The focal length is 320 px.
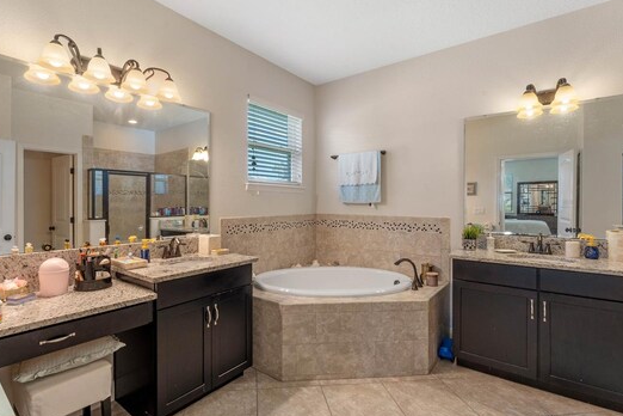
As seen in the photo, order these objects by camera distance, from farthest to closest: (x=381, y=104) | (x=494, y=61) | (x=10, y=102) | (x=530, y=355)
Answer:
(x=381, y=104) → (x=494, y=61) → (x=530, y=355) → (x=10, y=102)

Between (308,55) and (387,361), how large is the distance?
2820mm

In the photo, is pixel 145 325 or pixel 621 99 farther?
pixel 621 99

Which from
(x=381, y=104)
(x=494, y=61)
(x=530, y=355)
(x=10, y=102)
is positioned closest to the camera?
(x=10, y=102)

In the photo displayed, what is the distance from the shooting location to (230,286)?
2.26 m

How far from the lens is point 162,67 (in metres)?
2.36

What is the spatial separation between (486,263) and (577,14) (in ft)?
6.64

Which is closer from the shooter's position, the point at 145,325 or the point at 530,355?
the point at 145,325

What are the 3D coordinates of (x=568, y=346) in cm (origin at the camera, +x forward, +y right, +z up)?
(233, 170, -91)

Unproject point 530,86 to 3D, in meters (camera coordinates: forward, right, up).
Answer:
(2.74, 1.76, 0.98)

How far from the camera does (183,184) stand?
252 cm

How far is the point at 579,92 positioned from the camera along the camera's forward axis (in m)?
2.65

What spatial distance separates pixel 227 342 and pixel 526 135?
115 inches

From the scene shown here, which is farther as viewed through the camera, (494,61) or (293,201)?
(293,201)

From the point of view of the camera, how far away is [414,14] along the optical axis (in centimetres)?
257

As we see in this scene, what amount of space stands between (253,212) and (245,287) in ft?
3.17

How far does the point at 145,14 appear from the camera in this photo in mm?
2228

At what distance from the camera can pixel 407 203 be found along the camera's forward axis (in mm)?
3387

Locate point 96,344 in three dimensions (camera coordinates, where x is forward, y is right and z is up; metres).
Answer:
(1.60, -1.10, -0.70)

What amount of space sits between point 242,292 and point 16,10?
2.17m

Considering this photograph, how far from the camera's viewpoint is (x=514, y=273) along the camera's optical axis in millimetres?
2495

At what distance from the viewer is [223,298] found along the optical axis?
2.21 m

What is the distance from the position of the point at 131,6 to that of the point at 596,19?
3401mm
